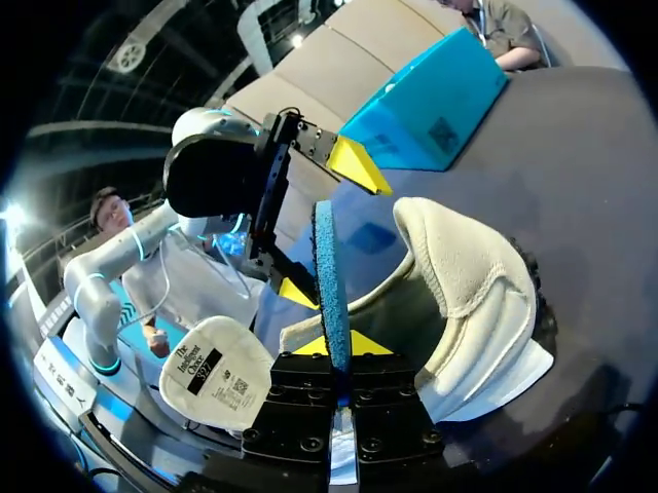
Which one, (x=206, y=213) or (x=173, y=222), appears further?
(x=173, y=222)

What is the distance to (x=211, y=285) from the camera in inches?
30.52

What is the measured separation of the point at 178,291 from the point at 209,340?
83.2cm

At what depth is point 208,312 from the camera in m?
0.765

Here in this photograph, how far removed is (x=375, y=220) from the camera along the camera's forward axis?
0.381 meters

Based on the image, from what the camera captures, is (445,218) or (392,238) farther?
(392,238)

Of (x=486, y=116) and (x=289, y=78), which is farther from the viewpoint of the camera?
(x=289, y=78)

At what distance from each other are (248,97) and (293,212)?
4.032 feet

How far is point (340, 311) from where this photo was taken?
76 millimetres

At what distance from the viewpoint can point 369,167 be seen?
4.35 inches

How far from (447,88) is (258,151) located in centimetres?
28.9

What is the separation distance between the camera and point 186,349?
0.096 metres

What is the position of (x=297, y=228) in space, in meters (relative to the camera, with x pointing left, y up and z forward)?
(0.455, 0.238, 2.107)

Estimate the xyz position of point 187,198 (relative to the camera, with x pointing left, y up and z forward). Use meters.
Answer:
(0.119, 0.041, 0.130)

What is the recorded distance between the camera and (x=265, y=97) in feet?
5.043

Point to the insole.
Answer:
(327, 278)

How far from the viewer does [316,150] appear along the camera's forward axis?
12.6 centimetres

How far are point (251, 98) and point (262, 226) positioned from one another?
2037mm
